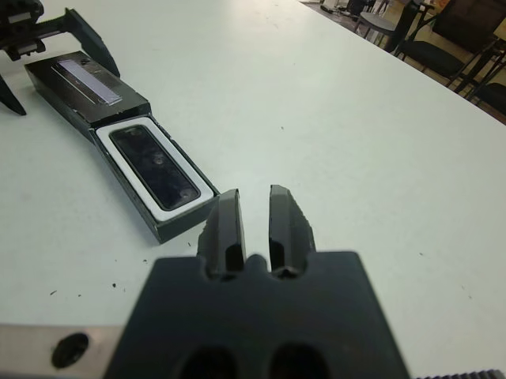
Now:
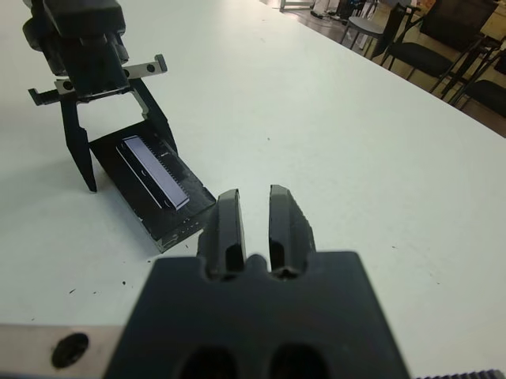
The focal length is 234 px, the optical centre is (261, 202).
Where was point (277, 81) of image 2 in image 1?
[291, 70]
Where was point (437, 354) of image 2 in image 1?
out of view
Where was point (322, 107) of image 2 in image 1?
[338, 100]
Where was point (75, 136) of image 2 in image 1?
moved
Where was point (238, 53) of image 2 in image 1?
[249, 37]
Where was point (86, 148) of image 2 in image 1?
moved
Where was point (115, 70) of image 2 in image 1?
moved
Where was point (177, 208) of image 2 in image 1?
moved
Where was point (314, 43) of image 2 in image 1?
[328, 32]
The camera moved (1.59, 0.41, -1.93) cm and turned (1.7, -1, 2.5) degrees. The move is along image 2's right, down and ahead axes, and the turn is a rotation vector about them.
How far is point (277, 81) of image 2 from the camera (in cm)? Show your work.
In image 1: (291, 70)
Lens distortion: small
With the camera's turn undone = (291, 70) rotated by (-1.7, 1, -2.5) degrees = (289, 77)
Parallax in x = 289 − 277 = 12 px
Pixels from centre = 289 − 261 = 28 px
Depth = (focal length × move right − pixels from centre × move ahead) / parallax = (234 × 1.59 − 28 × (-1.93)) / 12 = (372.06 − (-54.04)) / 12 = 426.1 / 12 = 35.5 cm
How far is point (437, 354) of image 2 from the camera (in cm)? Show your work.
In image 1: out of view, so can't triangulate
Estimated depth ≈ 15.9 cm
